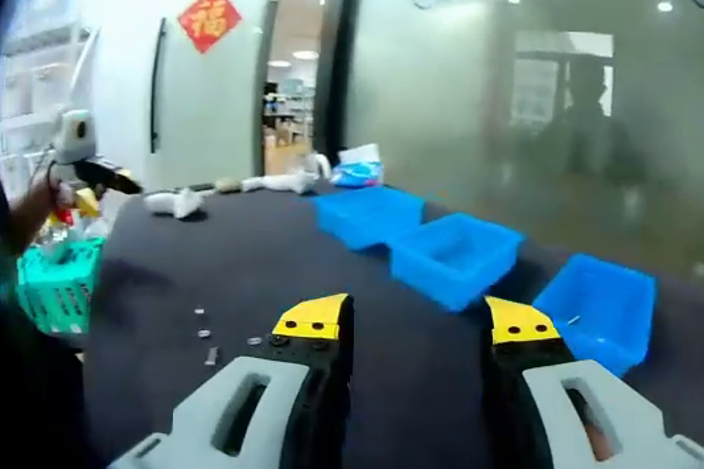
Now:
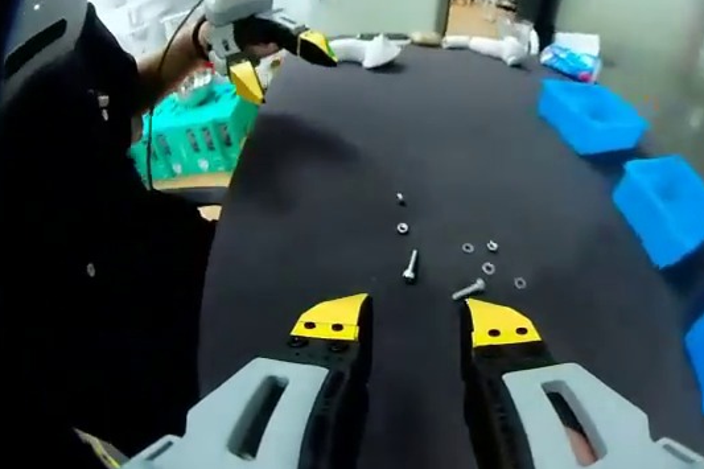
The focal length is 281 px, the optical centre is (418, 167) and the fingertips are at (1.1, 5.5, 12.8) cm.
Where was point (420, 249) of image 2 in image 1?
[220, 347]
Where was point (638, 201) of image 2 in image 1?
[415, 267]
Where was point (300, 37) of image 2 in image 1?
[116, 173]
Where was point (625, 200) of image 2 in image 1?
[402, 270]
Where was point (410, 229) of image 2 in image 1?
[211, 333]
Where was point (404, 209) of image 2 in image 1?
[206, 320]
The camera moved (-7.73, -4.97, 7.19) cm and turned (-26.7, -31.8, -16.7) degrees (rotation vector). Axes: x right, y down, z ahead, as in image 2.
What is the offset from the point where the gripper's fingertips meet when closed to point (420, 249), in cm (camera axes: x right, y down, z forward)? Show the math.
In image 1: (220, 347)
Lens distortion: too large to triangulate
Depth by eye ~ 21.1 cm
Right of the camera ~ 0.2 cm
Down from the camera ~ 6.3 cm
From the fingertips = (right, down, depth) - fingertips = (0.2, 6.3, 21.1) - (1.1, 5.5, 12.8) = (-0.9, 0.8, 8.3) cm
Between the fingers? no
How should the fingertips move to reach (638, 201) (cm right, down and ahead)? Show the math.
In image 1: (415, 267)
Lens distortion: too large to triangulate
Depth by eye ~ 23.0 cm
Right of the camera ~ 23.5 cm
Down from the camera ~ 3.6 cm
From the fingertips = (right, down, depth) - fingertips = (23.5, 3.6, 23.0) - (1.1, 5.5, 12.8) = (22.4, -1.9, 10.2) cm
Between the fingers? no
